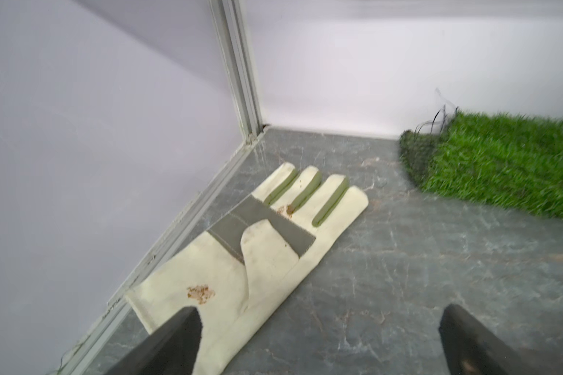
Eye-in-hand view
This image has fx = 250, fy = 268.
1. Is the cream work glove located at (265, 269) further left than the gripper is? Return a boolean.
true
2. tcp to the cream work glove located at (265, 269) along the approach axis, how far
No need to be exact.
13 cm
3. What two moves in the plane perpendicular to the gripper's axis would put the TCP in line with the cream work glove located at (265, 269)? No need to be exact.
left by 5 cm, down by 10 cm
